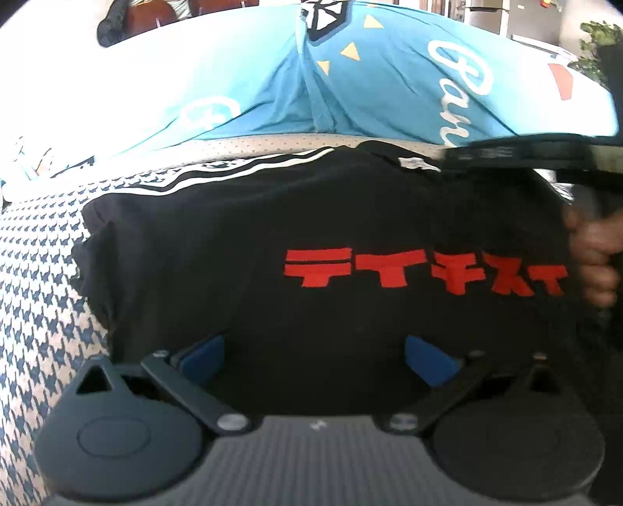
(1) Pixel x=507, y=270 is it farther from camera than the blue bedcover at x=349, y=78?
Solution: No
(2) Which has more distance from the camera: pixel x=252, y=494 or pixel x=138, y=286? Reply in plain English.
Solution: Ranking pixel x=138, y=286 and pixel x=252, y=494 by depth, the farther comes out as pixel x=138, y=286.
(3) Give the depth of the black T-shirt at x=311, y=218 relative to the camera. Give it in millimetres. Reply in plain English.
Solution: In camera coordinates, the black T-shirt at x=311, y=218 has a depth of 197 millimeters.
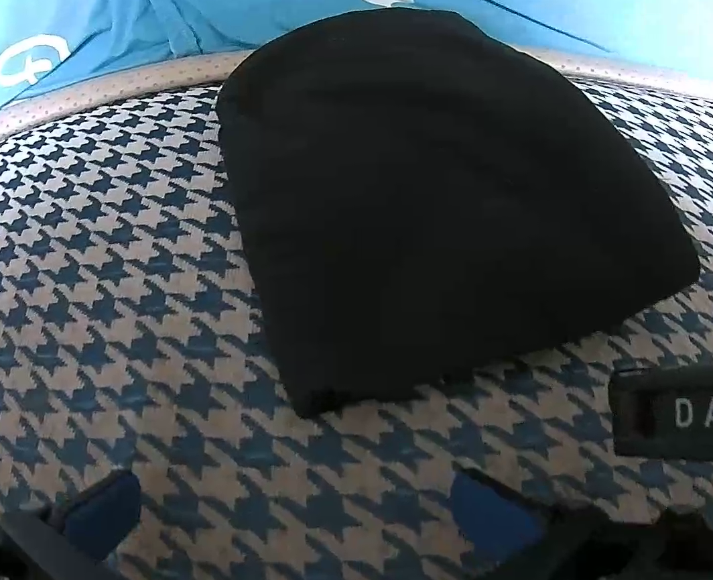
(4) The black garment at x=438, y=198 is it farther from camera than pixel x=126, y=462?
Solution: Yes
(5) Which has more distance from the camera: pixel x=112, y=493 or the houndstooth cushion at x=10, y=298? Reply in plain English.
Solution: Ranking the houndstooth cushion at x=10, y=298 and pixel x=112, y=493 by depth, the farther comes out as the houndstooth cushion at x=10, y=298.
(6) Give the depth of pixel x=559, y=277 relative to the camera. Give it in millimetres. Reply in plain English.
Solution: In camera coordinates, pixel x=559, y=277 has a depth of 172 millimeters.
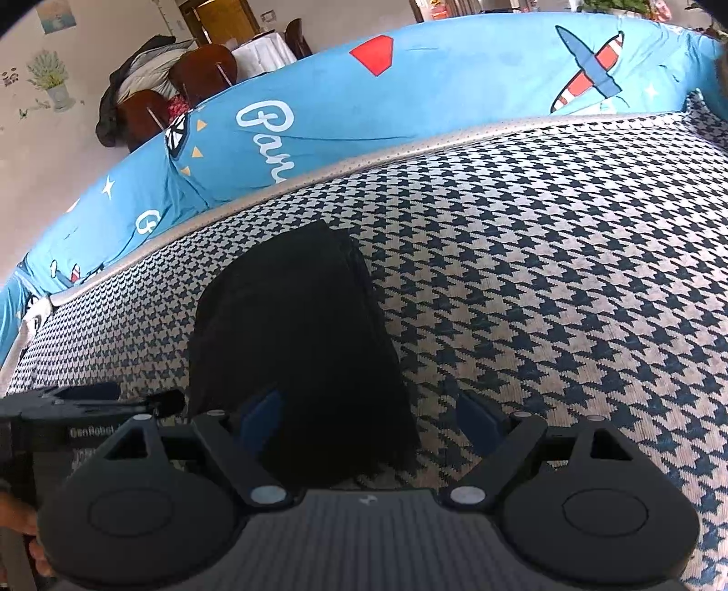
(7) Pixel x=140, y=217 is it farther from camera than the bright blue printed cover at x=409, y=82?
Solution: Yes
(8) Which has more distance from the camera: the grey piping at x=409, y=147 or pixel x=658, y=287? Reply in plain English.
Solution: Ranking pixel x=658, y=287 and the grey piping at x=409, y=147 by depth, the farther comes out as the grey piping at x=409, y=147.
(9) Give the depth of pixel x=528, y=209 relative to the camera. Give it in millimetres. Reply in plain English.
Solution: In camera coordinates, pixel x=528, y=209 has a depth of 266 millimeters.
